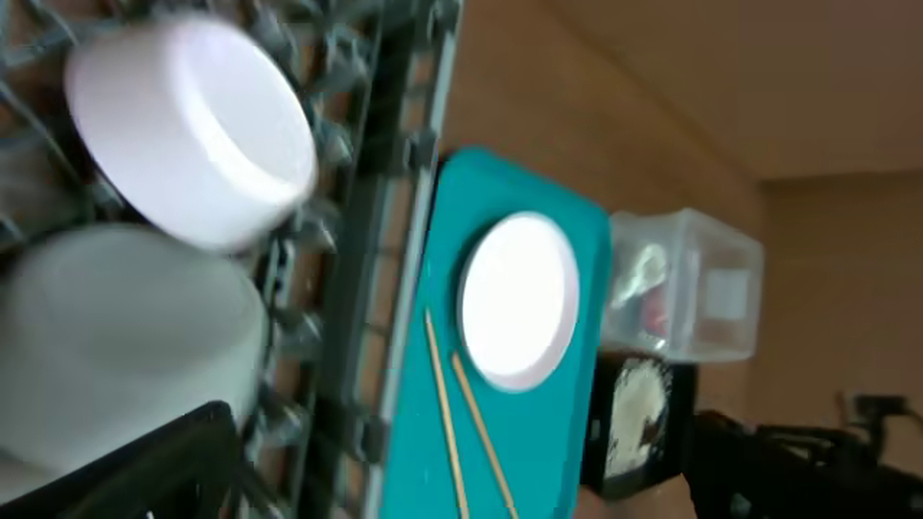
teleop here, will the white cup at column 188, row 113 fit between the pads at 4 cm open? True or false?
False.
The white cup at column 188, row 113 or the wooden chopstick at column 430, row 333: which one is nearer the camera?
The white cup is closer.
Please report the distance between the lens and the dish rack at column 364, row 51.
That's 36.2 cm.
